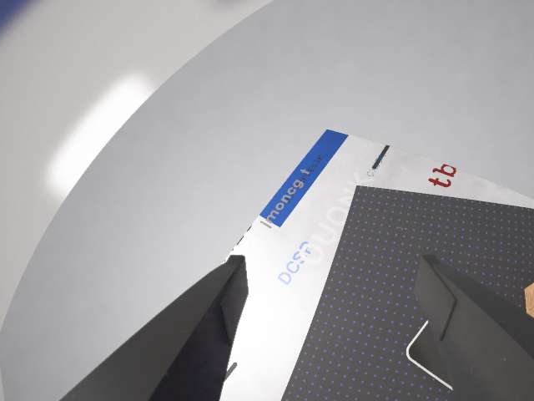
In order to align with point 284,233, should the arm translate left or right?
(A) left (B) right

A

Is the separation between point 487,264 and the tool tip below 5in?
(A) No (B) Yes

A

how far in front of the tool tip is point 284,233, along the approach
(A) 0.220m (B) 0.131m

A

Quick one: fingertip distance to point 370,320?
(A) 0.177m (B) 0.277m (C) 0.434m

A

